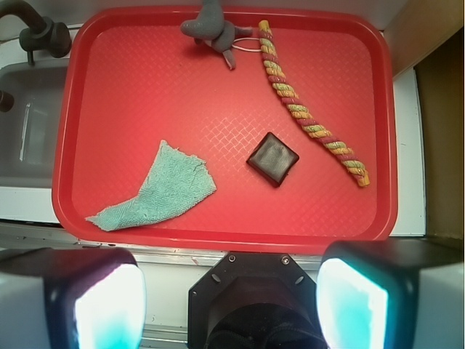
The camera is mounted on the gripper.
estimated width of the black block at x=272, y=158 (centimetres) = 5
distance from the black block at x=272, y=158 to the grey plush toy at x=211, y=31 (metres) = 0.17
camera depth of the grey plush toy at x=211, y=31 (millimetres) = 287
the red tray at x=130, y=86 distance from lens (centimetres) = 33
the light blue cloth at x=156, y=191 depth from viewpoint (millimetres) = 308
